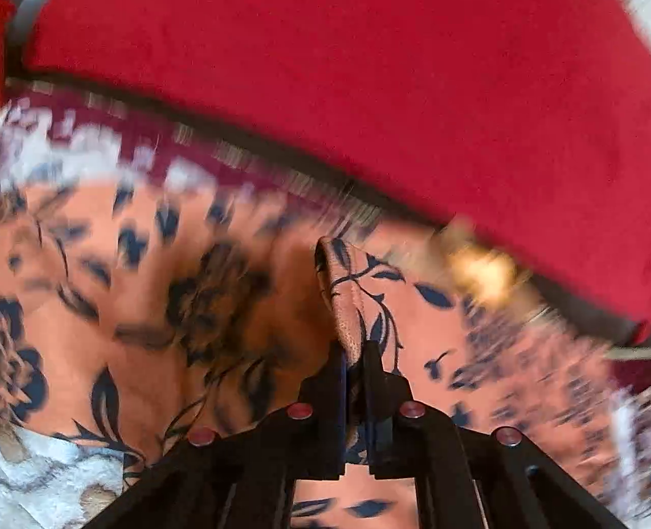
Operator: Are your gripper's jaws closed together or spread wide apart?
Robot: They are closed together, with a fold of material pinched between them.
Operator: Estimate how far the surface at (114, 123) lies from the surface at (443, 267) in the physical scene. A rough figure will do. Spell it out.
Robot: Thirty-two centimetres
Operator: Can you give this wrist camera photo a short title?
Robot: Gripper pinching floral fabric
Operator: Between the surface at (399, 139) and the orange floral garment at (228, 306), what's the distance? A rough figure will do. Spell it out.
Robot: Twenty-four centimetres
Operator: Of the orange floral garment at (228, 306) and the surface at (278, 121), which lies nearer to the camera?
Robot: The orange floral garment at (228, 306)
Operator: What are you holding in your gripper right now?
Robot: Orange fabric with dark flowers
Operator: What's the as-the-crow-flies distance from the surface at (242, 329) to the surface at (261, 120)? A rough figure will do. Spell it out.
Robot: Twenty-three centimetres
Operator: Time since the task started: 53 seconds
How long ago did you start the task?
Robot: 53 seconds ago
